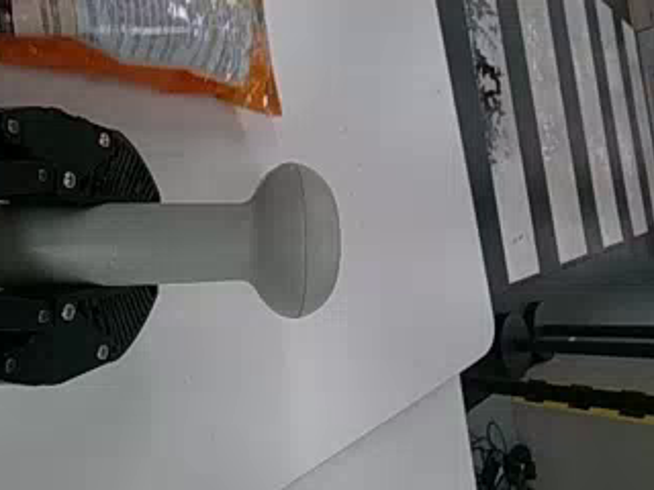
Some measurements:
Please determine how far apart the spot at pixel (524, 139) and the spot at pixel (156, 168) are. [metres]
About 2.77 m
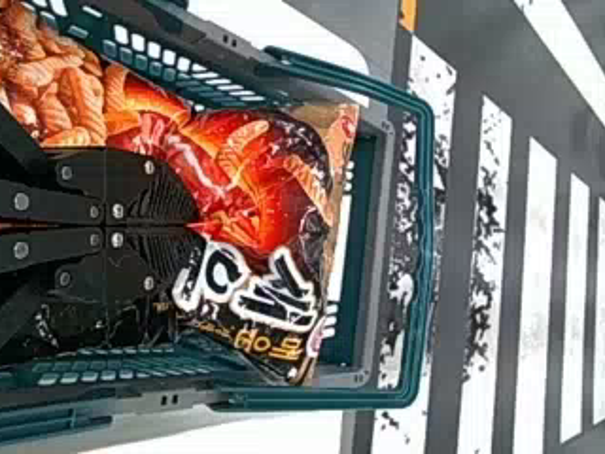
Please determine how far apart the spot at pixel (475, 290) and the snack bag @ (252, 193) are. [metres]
About 2.28 m
